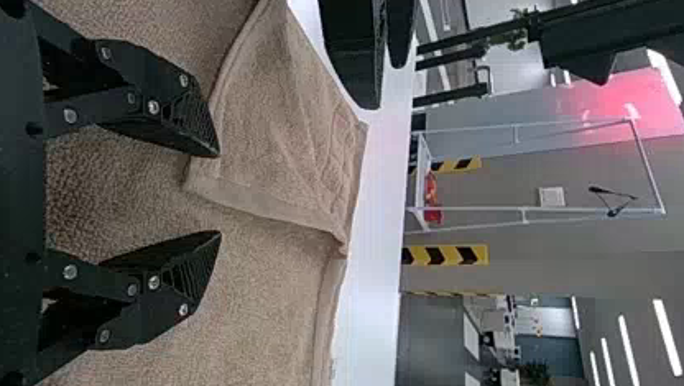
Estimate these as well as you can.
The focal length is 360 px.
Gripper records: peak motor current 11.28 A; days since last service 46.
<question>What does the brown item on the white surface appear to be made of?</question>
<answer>It appears to be made of soft, textured fabric.</answer>
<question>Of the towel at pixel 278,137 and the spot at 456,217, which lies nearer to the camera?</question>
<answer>towel at pixel 278,137</answer>
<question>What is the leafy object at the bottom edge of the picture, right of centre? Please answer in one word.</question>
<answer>Plant</answer>
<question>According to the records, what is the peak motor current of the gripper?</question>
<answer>The peak motor current of the gripper is 11.28 A.</answer>
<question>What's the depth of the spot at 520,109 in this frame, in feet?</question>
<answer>7.9</answer>
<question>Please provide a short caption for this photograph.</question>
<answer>Robotic grippers above a folded brown cloth</answer>
